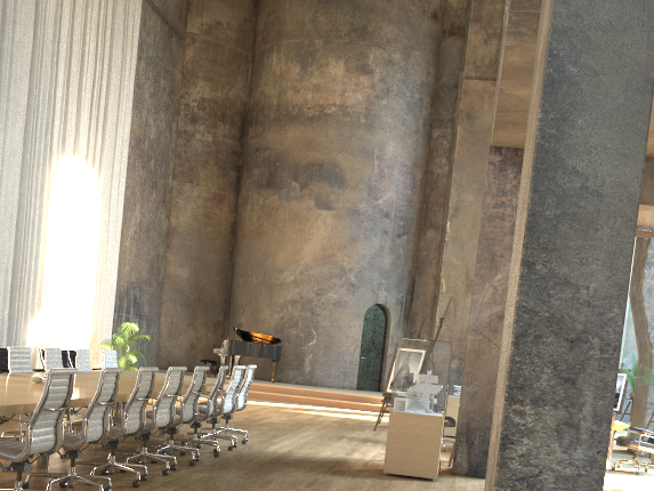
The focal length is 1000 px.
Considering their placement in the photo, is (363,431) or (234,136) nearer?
(363,431)

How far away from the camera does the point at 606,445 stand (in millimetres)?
4111

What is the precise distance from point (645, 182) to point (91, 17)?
1239 cm

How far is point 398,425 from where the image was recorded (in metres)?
10.9

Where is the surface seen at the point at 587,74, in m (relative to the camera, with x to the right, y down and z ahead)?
(1.06, -0.68, 4.30)

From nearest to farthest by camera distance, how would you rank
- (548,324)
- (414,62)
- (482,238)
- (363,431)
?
(548,324), (482,238), (363,431), (414,62)

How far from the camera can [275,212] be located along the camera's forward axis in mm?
26346

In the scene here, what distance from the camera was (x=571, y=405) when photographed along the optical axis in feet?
13.6

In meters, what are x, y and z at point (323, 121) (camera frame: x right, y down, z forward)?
(-0.09, -3.04, 26.17)

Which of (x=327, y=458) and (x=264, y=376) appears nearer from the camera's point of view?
(x=327, y=458)

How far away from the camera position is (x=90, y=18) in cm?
2036

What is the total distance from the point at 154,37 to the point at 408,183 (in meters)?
7.25

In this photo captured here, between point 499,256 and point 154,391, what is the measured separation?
454 centimetres

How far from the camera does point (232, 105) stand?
27835 mm

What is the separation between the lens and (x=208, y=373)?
26.5 m

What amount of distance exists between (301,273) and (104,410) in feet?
59.3

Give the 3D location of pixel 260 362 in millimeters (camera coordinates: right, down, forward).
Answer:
(-1718, 3013, 25957)

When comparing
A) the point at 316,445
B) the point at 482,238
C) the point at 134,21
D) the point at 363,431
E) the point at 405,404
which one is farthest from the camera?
the point at 405,404

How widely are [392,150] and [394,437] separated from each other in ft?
53.2

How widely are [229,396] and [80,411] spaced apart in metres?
3.90

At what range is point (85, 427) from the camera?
7317mm

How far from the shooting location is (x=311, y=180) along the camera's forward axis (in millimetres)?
26058

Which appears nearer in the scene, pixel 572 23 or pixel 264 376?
pixel 572 23
